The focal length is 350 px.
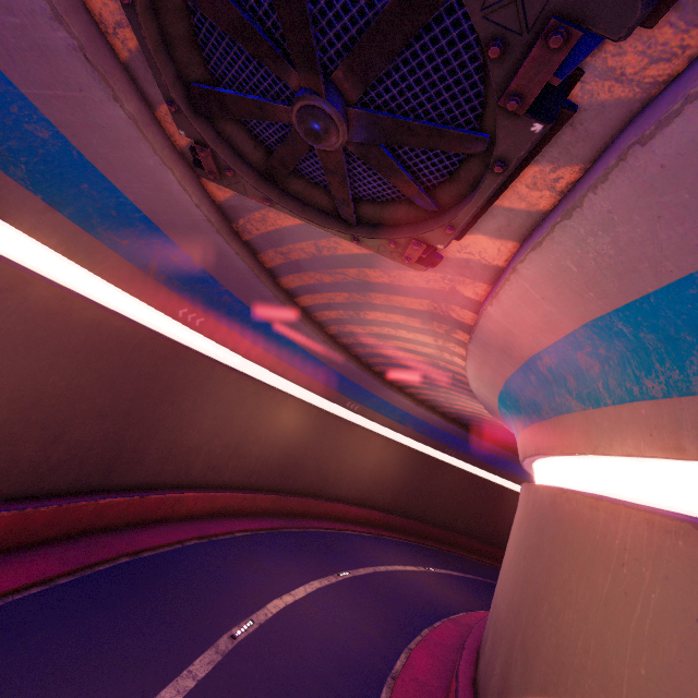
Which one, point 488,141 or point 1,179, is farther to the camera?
point 1,179

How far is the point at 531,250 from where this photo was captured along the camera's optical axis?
598cm

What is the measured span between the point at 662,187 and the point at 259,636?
48.4ft

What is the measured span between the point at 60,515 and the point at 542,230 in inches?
624

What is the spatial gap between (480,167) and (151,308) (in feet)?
40.9

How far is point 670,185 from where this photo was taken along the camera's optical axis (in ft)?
12.5

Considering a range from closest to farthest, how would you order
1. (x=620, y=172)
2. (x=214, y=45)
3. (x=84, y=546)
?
(x=620, y=172), (x=214, y=45), (x=84, y=546)

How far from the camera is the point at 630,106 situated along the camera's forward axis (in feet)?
13.0

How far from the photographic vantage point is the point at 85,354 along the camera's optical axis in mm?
11258

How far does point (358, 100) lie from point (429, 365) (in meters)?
16.0

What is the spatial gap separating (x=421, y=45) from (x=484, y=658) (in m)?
14.8

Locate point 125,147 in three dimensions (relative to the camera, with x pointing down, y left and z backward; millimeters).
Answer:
(-4326, 4795, -7504)

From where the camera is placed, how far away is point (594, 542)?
21.8ft

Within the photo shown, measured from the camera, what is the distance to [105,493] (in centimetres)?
1346

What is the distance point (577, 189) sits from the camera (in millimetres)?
4875

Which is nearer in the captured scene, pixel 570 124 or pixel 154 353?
pixel 570 124

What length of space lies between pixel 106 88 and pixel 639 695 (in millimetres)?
12568

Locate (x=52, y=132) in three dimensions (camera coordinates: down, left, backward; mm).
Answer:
(-4362, 5966, -7031)

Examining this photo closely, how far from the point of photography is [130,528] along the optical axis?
47.0 feet

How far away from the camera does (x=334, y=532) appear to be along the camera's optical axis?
2511 cm

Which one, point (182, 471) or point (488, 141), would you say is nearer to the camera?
point (488, 141)

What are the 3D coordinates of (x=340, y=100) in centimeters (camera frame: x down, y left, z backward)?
(-344, 11, -483)

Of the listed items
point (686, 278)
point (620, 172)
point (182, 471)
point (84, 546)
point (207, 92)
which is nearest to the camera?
point (620, 172)
